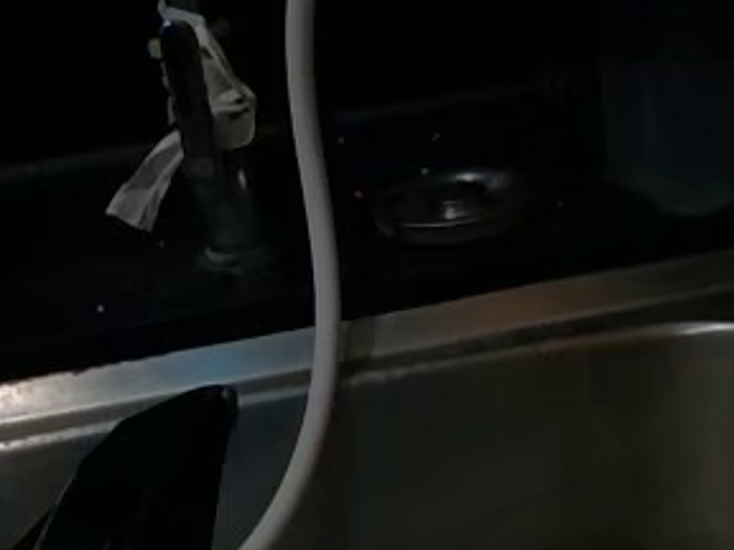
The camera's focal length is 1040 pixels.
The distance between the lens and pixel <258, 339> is 0.465 m.
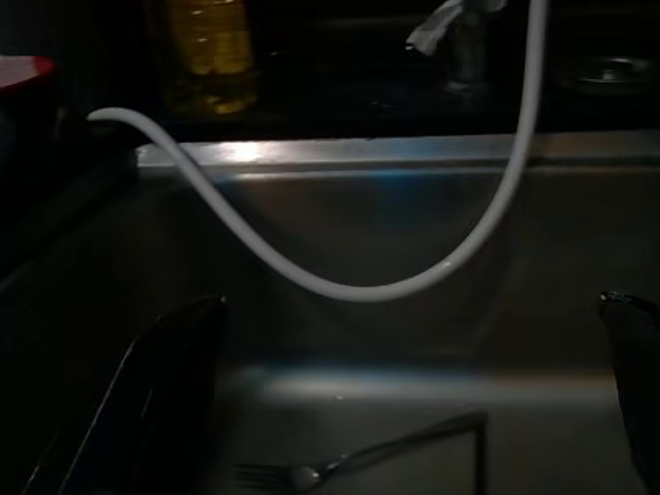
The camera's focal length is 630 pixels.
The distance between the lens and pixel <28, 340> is 0.371 m.
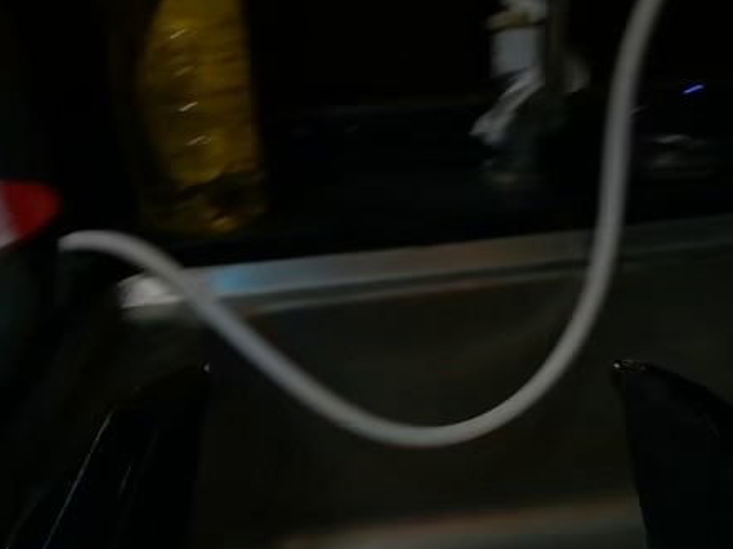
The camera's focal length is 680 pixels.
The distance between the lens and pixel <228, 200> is 0.434 m.
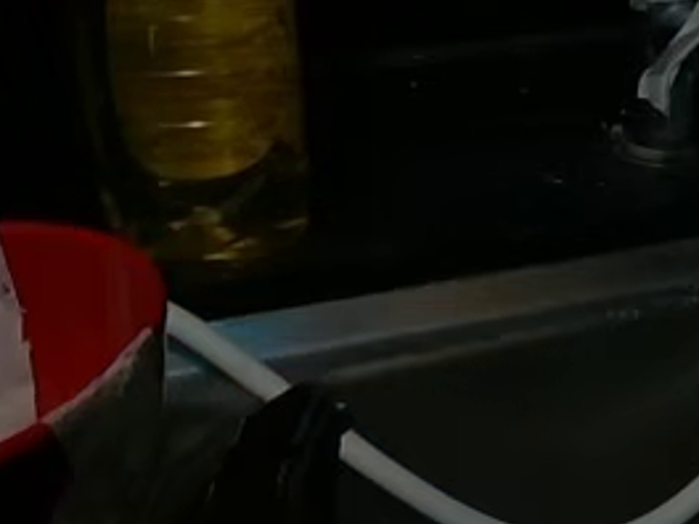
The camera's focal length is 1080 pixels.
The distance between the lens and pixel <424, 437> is 0.440 m.
